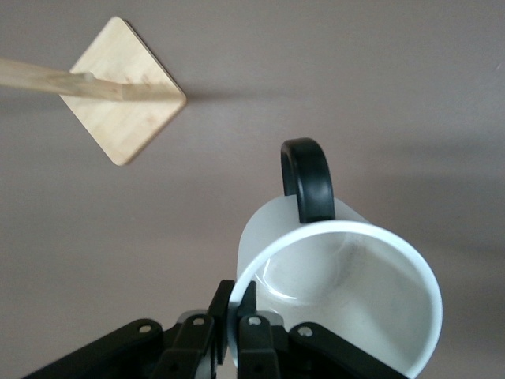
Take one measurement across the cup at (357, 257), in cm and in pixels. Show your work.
Physical size ≈ 8.2 cm
Edges: (239, 248), (427, 263)
Size in the image = √((427 − 239)² + (263 − 248)²) = 189 px
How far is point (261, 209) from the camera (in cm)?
17.5
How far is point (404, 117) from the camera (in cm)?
38.7
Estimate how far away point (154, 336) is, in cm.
10.7
